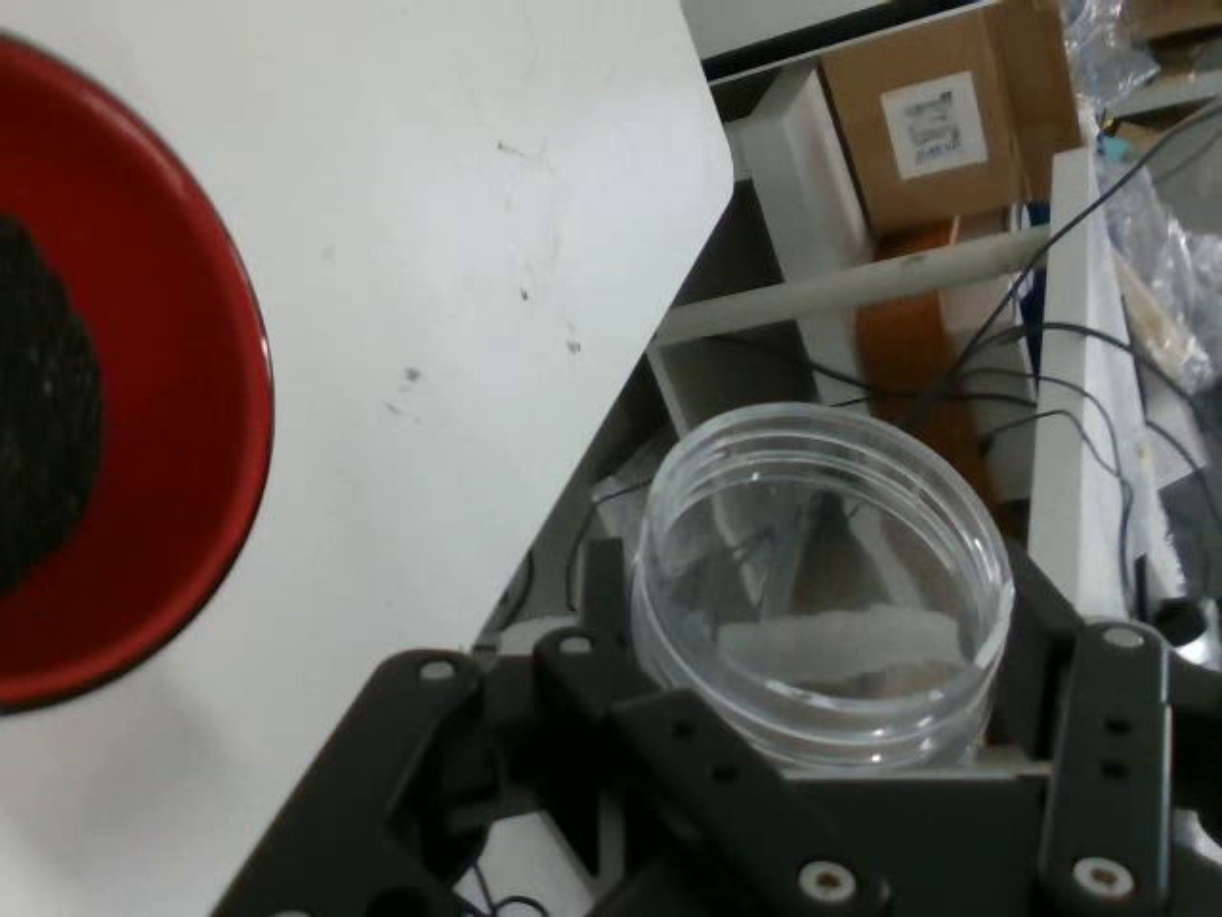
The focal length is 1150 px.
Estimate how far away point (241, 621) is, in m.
0.381
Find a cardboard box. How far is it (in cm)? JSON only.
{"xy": [957, 113], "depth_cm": 126.8}
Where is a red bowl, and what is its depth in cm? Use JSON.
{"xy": [111, 209], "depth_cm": 30.4}
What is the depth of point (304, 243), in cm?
42.6
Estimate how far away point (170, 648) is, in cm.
35.7
